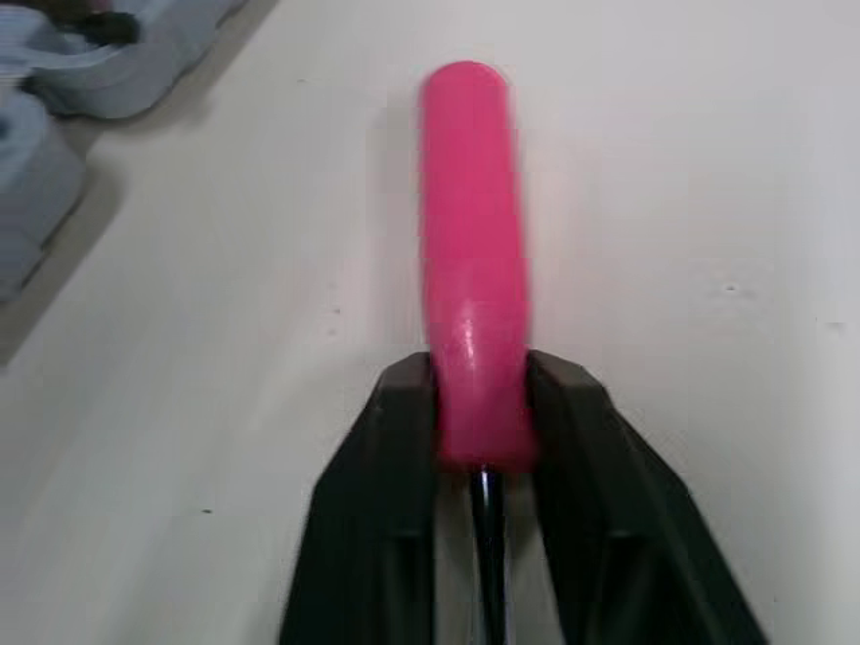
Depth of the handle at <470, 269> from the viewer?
Roughly 9.6 centimetres.
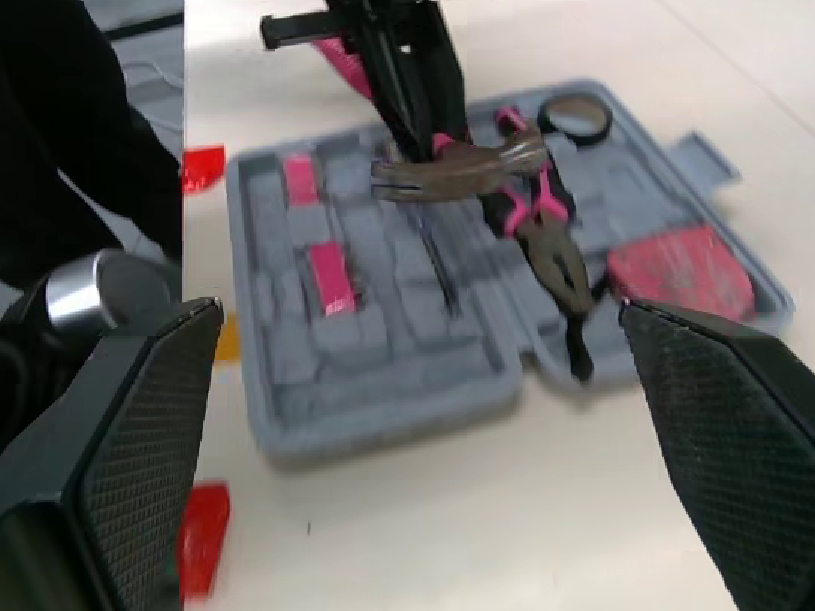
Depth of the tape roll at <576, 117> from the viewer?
Roughly 35.8 centimetres.
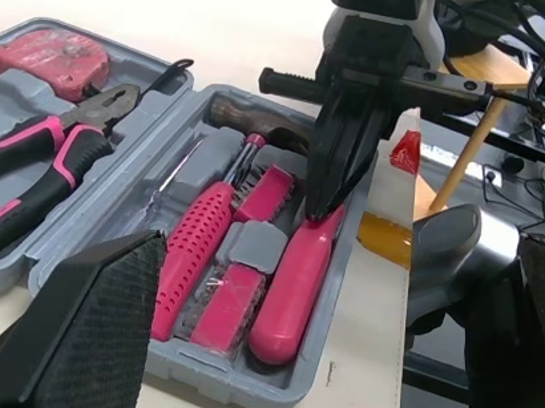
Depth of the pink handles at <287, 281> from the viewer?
Roughly 23.7 centimetres.
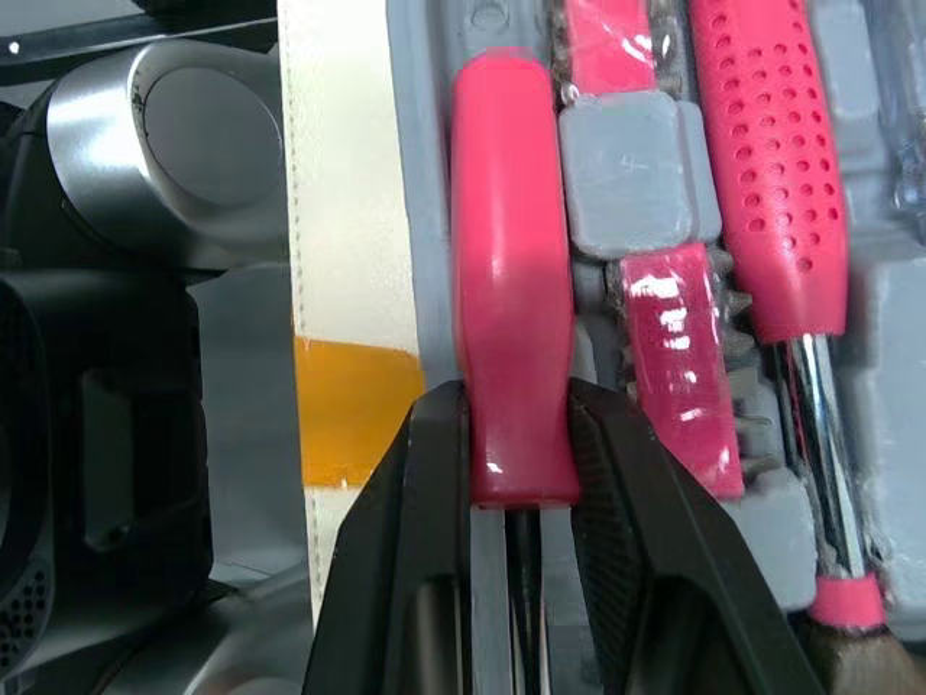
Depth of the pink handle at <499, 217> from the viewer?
Roughly 9.5 centimetres.
